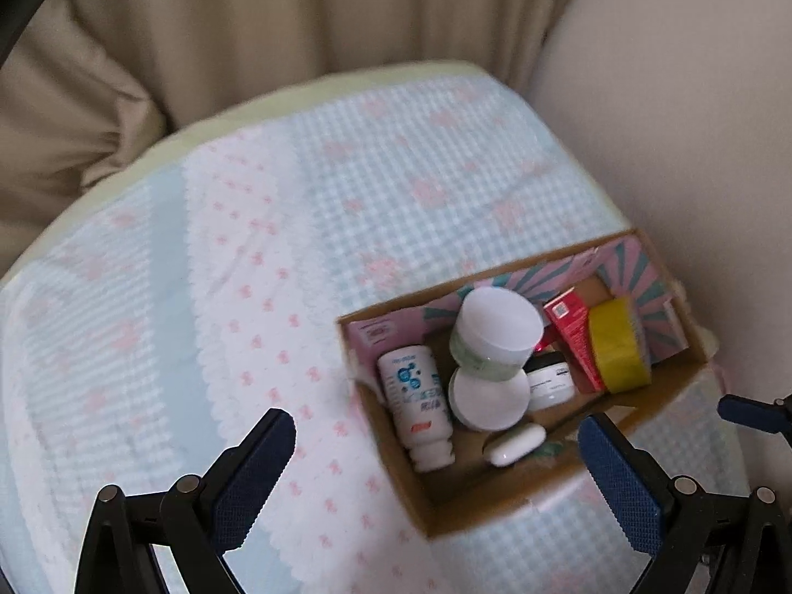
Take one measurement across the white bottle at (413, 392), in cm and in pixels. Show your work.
True size ≈ 10.6 cm
Edges: (401, 348), (434, 470)
Apparent size = √((434 - 401)² + (470 - 348)²) = 126 px
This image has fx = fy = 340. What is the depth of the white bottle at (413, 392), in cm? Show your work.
Depth = focal length · true size / apparent size = 340 · 10.6 / 126 = 28.6 cm
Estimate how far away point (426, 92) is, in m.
0.46
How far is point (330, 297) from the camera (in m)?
0.34
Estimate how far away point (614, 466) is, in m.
0.08
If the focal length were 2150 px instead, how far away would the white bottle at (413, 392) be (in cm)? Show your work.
Depth = focal length · true size / apparent size = 2150 · 10.6 / 126 = 180.9 cm
